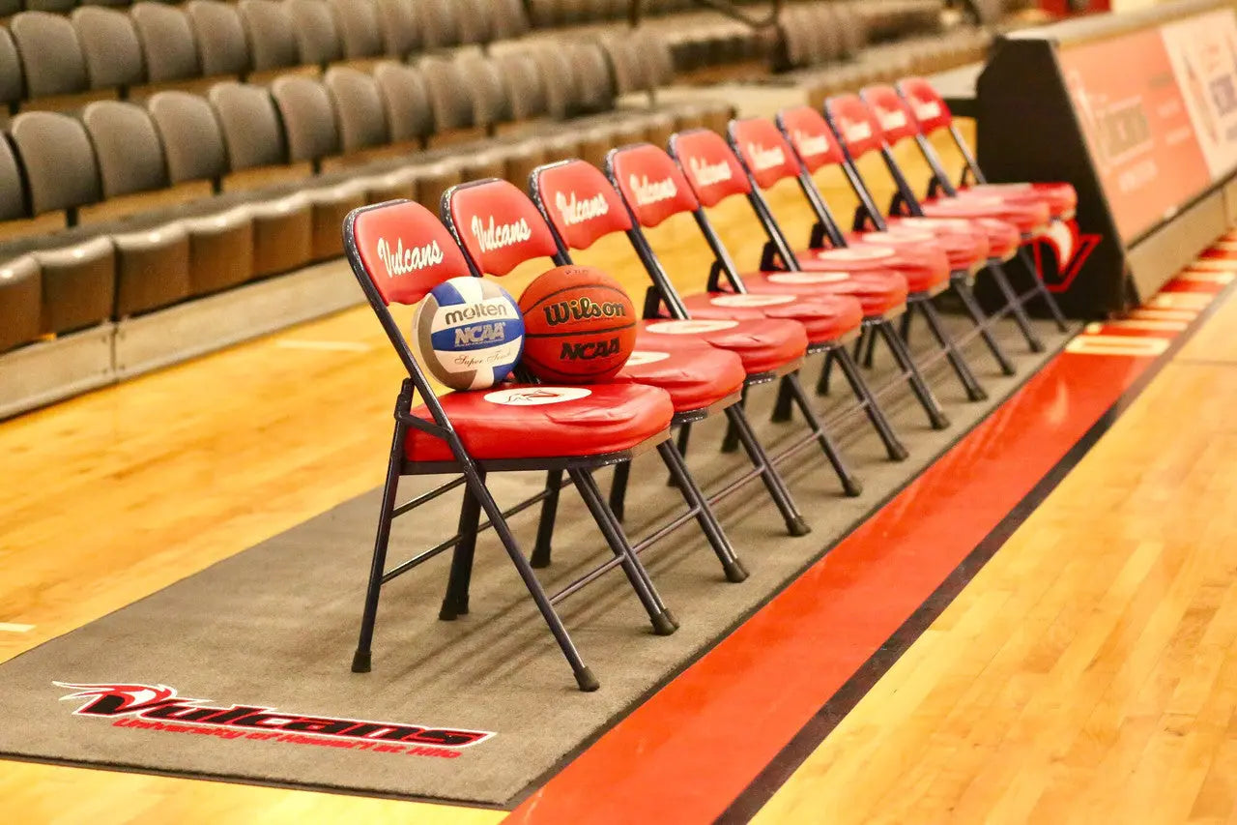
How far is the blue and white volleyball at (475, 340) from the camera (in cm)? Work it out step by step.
Edges: (470, 275), (470, 391)
Real size ≈ 23.1 cm
Apparent size = 391 - 275 = 116 px
Focal length ≈ 1700 px
Depth = focal length · real size / apparent size = 1700 · 23.1 / 116 = 338.5 cm
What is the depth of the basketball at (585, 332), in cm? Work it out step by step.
Edges: (523, 322), (638, 322)
Real size ≈ 23.8 cm
Apparent size = 638 - 523 = 115 px
Depth = focal length · real size / apparent size = 1700 · 23.8 / 115 = 351.8 cm
